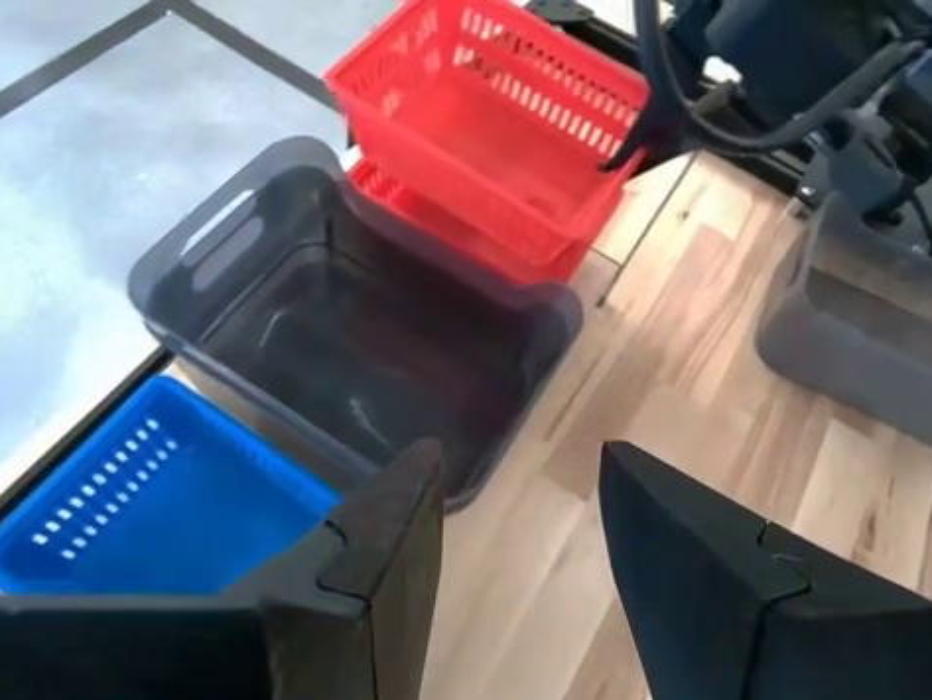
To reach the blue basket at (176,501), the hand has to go left.
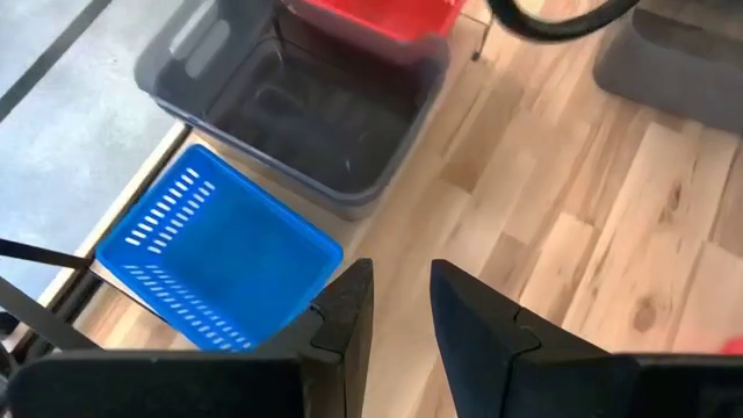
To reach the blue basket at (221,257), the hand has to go left.
